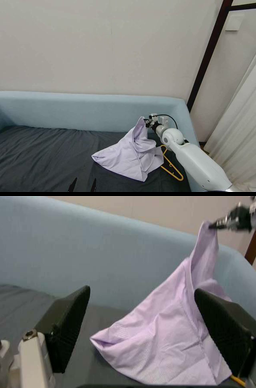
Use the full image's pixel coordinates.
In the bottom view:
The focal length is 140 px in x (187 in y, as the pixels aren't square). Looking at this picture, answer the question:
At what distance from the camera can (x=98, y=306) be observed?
72.1cm

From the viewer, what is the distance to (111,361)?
431mm

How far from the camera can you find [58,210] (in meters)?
0.675

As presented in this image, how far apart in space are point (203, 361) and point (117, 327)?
28.5 cm

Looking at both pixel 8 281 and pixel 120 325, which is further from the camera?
pixel 8 281

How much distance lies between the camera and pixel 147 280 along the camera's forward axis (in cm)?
76.3

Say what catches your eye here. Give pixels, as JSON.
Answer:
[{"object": "shirt", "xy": [166, 332]}]

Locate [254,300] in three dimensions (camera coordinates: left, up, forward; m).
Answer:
(-0.575, -0.029, 0.626)

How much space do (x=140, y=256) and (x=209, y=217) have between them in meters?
0.473

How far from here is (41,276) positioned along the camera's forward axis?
0.732m

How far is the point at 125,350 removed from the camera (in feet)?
1.399

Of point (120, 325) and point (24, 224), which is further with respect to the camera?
point (24, 224)

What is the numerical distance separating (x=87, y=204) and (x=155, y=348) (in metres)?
0.679

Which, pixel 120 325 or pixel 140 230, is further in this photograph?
pixel 140 230

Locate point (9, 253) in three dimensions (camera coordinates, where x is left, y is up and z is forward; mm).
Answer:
(585, 142, 698)

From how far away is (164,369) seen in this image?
0.426 meters

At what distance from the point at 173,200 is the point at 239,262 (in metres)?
0.443

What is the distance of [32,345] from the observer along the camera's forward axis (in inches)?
2.75
